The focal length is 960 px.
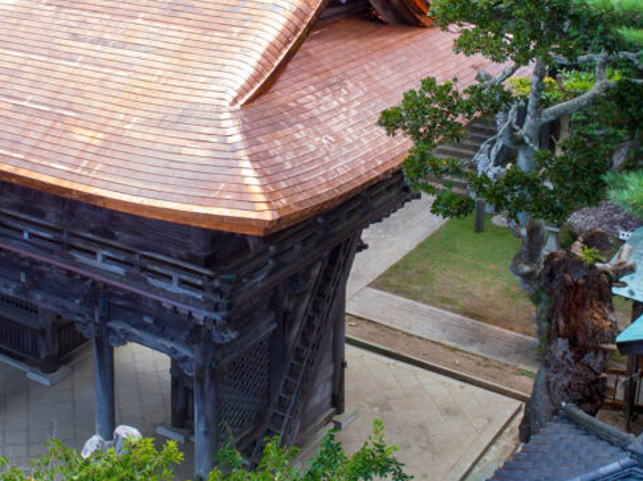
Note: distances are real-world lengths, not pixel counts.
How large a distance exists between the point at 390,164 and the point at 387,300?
8.08m

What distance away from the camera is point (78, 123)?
9.44m

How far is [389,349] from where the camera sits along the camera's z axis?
1628 cm

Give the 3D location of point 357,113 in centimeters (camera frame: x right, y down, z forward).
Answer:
(40, -146, 1100)

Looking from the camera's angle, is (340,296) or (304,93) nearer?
(304,93)

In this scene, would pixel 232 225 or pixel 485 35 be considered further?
pixel 485 35

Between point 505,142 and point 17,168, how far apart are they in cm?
546

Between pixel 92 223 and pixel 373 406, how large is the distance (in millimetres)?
5888

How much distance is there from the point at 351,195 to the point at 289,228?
1183 millimetres

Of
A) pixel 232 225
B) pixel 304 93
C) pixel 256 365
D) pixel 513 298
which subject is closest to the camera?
pixel 232 225

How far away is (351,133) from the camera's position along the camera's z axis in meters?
10.6

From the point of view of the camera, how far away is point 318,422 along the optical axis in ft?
45.3

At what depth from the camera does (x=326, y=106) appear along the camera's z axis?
34.9ft

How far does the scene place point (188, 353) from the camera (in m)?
10.7

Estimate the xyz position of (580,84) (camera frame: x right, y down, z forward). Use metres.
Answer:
(3.11, -1.91, 11.98)

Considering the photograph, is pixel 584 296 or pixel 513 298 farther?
pixel 513 298

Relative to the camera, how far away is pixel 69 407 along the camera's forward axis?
13.8 m

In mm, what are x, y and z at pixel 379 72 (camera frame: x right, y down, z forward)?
(726, -2117, 12094)

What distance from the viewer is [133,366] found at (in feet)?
49.9

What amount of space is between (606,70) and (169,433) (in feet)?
24.1

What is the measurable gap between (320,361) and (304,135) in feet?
13.8

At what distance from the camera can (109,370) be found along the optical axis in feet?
38.2

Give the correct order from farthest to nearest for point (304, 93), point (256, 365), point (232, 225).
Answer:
point (256, 365) → point (304, 93) → point (232, 225)
